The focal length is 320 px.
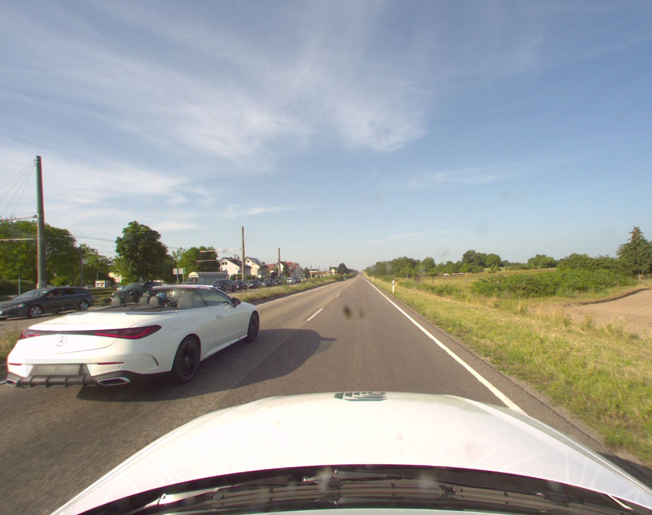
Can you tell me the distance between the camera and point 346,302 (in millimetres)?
18742

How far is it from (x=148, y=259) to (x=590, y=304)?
36.4 m

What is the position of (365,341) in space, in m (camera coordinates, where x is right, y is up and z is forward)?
(0.98, -1.99, 7.40)

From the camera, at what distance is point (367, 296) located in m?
24.0

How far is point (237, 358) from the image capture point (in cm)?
630

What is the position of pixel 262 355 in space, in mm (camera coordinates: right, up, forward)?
(-1236, -1935, 6378)

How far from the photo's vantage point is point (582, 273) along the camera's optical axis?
112 ft

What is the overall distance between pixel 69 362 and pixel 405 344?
5.76 meters

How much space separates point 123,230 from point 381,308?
27144 mm

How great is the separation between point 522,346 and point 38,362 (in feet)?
24.8

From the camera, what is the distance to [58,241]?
41203 millimetres

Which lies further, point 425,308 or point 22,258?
point 22,258

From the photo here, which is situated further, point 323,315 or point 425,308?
point 425,308

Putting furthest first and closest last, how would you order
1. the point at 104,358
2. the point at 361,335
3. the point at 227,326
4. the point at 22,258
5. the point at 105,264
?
the point at 105,264 → the point at 22,258 → the point at 361,335 → the point at 227,326 → the point at 104,358

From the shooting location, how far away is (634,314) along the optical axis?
49.7ft

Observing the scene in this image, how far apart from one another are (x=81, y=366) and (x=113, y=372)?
30 centimetres

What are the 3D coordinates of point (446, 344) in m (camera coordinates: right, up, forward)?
(2.73, -1.92, 6.75)

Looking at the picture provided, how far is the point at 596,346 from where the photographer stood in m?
6.29

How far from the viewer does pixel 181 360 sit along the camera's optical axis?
15.2 feet

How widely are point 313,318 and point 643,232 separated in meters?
67.8

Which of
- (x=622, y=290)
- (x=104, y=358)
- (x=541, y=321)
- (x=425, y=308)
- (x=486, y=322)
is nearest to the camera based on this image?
(x=104, y=358)

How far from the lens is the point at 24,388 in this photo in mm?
2824
